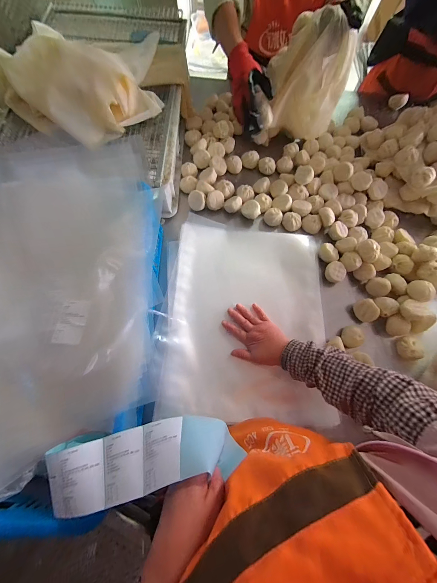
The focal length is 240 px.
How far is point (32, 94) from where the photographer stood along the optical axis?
55.1 cm

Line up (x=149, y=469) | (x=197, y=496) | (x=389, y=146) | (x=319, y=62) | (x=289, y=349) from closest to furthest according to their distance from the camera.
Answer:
(x=197, y=496), (x=149, y=469), (x=289, y=349), (x=319, y=62), (x=389, y=146)

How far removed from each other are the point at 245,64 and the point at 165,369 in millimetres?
692

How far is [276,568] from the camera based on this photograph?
0.549ft

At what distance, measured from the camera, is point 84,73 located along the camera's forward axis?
514 millimetres

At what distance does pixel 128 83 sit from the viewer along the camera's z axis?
1.782 feet

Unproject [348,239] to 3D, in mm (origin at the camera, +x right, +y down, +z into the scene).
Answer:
(334, -132, 608)

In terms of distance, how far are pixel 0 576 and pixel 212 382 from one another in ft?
2.221

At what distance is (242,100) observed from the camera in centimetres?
54.9

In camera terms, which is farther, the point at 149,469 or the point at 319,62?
the point at 319,62

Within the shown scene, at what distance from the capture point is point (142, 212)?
1.623ft

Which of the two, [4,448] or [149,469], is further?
[4,448]

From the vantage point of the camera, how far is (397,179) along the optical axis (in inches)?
25.56

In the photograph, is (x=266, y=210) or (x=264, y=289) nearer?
(x=264, y=289)

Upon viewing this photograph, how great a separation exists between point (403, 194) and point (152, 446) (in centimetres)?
83.1

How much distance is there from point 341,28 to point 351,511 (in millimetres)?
781

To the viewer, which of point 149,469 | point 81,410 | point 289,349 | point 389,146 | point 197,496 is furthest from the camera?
point 389,146

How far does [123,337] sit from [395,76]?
1.171m

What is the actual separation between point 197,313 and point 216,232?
213 mm

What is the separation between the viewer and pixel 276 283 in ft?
1.882

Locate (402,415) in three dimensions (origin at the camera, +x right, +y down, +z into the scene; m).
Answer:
(0.223, 0.150, 0.287)

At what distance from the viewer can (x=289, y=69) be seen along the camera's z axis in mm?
543

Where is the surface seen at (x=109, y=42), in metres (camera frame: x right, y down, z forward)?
(-0.299, -0.683, 0.652)
